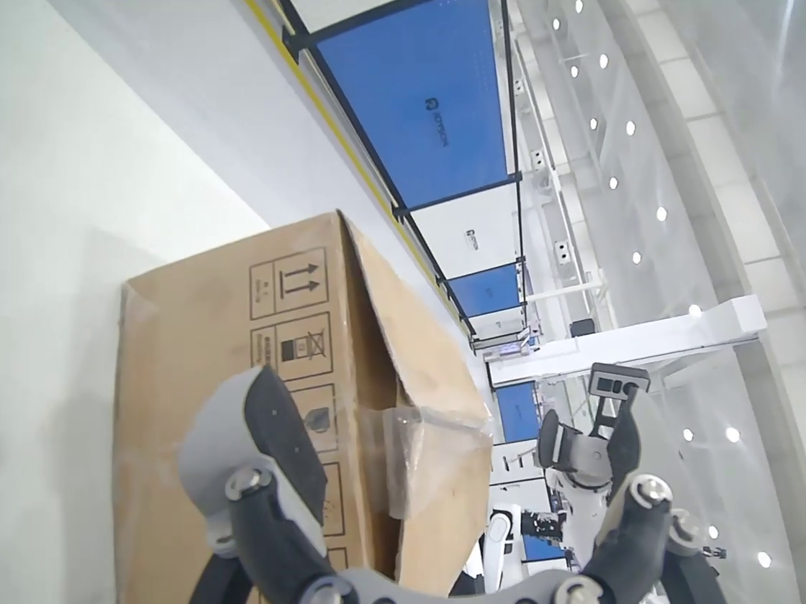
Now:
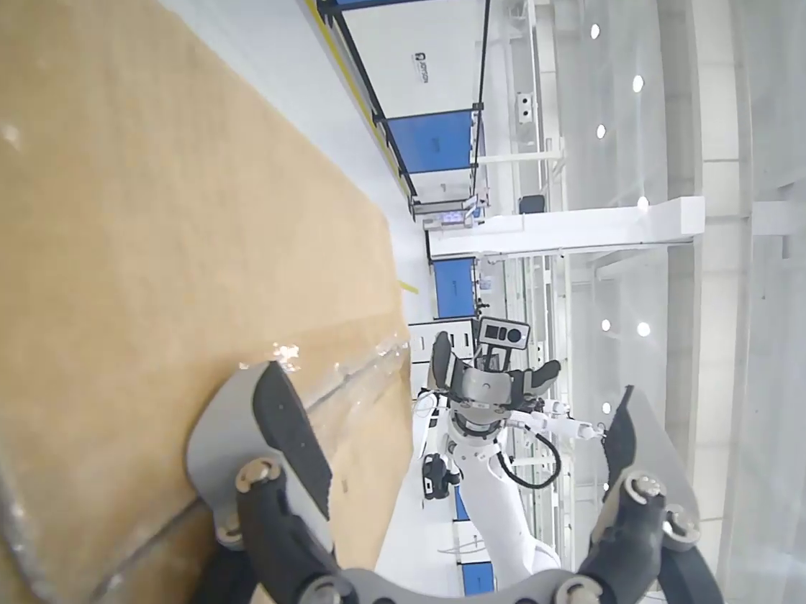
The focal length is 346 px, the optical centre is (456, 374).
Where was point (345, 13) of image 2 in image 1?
[412, 212]
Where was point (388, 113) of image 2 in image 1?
[448, 276]
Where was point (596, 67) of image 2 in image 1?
[620, 210]
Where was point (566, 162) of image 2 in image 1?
[608, 287]
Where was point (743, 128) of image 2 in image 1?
[776, 228]
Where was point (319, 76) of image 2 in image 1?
[395, 258]
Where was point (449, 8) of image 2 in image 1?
[489, 196]
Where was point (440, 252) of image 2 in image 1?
[501, 379]
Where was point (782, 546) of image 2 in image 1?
out of view
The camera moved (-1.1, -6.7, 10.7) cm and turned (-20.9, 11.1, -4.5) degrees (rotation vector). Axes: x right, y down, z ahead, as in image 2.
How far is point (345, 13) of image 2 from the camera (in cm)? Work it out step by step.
Same point in image 1: (412, 212)
Lens distortion: too large to triangulate
Estimated depth ≈ 215.6 cm
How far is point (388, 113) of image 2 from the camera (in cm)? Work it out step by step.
Same point in image 1: (448, 276)
Lens distortion: too large to triangulate
Estimated depth ≈ 334.0 cm
